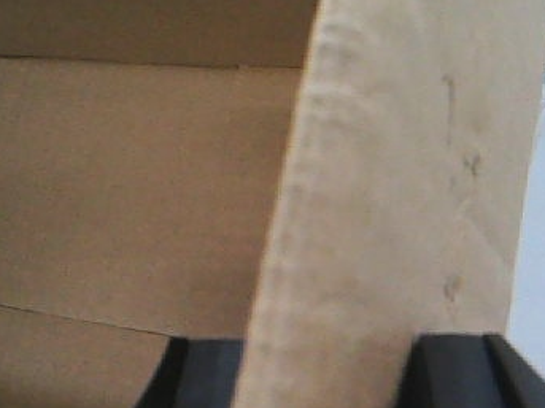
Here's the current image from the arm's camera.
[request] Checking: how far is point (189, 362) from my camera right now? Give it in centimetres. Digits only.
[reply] 9.9
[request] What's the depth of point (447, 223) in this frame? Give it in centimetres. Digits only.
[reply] 13.4
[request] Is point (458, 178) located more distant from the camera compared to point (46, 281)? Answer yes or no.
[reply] No
